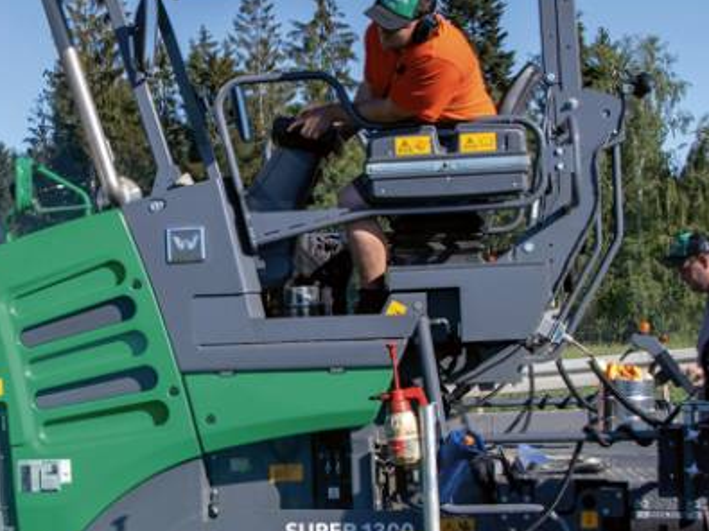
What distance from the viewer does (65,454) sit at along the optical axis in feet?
14.8

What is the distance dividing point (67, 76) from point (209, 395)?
1237 millimetres

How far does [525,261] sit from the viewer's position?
476cm

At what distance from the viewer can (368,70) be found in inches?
195

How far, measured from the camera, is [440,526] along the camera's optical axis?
173 inches

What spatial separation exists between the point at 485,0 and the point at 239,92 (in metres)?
7.13

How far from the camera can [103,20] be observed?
487cm

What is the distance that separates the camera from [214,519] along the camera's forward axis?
4.58 meters

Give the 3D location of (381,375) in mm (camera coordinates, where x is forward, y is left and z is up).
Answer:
(4521, -88, -374)

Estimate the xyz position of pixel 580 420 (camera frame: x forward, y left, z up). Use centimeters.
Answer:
(750, -123, -86)

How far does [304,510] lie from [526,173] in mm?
1388

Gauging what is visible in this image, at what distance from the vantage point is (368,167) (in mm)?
4596

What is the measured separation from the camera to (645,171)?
32950mm

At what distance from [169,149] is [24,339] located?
85 centimetres

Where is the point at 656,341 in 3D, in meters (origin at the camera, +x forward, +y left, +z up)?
(5.01, -1.09, -0.28)

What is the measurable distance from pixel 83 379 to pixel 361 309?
102 cm

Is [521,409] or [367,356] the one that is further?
[521,409]

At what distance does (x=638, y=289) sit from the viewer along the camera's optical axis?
28.5 metres

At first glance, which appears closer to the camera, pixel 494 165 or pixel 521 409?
pixel 494 165

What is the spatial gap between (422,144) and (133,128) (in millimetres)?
1743
